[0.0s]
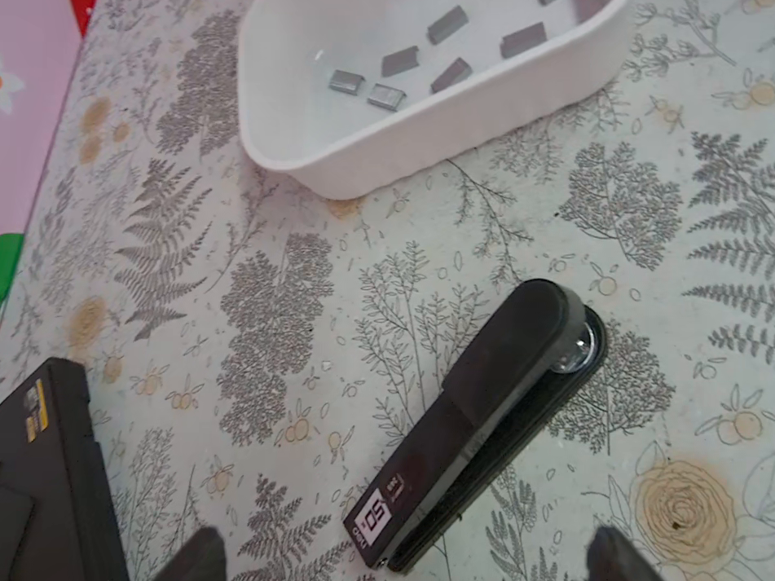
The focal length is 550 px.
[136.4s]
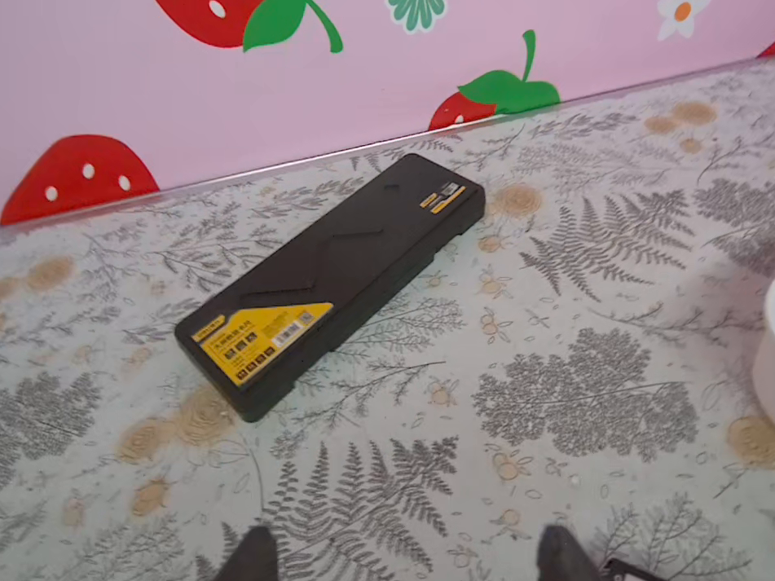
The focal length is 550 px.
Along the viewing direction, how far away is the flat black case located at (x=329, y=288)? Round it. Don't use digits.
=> fifteen inches
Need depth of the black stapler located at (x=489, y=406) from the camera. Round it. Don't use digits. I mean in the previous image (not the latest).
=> nine inches
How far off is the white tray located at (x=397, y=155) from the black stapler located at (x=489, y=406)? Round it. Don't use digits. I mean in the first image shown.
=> six inches
